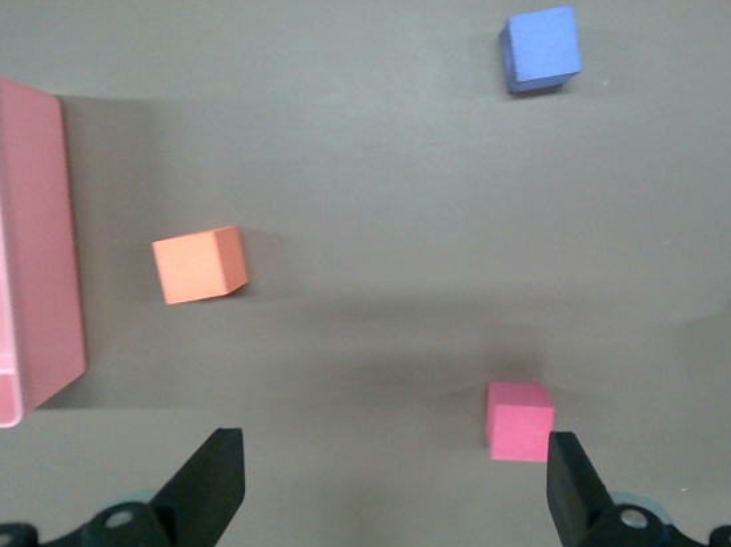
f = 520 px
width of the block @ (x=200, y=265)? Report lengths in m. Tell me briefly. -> Side to side, the width of the block @ (x=200, y=265) is about 0.080 m.
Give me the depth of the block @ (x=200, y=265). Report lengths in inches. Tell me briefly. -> Relative to the camera, the block @ (x=200, y=265) sits at a depth of 19.3 in.
